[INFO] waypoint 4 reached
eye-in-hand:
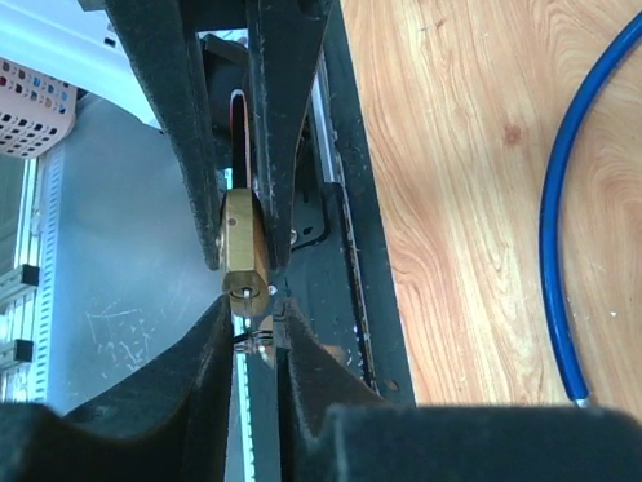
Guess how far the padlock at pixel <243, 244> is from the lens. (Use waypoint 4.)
Roughly 143 millimeters
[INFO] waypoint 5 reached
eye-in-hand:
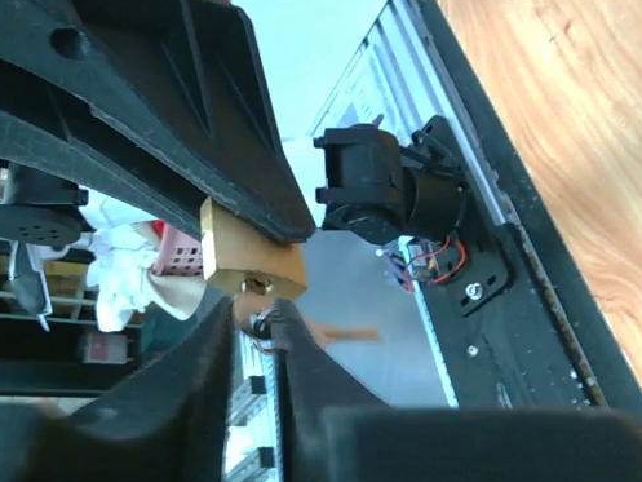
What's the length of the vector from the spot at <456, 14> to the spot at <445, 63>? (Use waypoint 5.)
Roughly 52 millimeters
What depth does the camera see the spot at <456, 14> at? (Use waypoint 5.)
Roughly 577 millimeters
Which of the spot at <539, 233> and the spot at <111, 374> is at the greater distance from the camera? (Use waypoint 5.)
The spot at <111, 374>
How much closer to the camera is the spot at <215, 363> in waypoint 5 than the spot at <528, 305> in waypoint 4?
276 millimeters
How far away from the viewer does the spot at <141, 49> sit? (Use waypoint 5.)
Roughly 159 millimeters
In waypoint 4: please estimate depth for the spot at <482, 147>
Roughly 428 millimeters
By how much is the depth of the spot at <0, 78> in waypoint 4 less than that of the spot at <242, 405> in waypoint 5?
161 millimeters
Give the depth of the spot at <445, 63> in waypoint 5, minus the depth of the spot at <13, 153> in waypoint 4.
-221 millimeters
